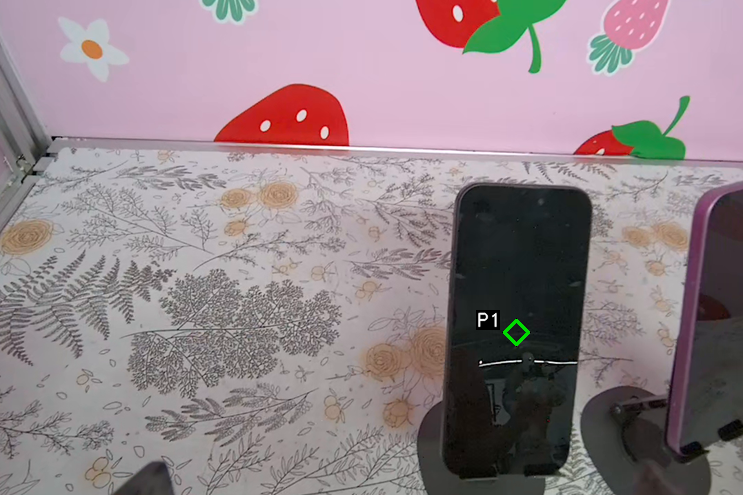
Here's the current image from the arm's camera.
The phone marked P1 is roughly 7.1 cm across.
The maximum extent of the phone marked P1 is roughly 14.5 cm.
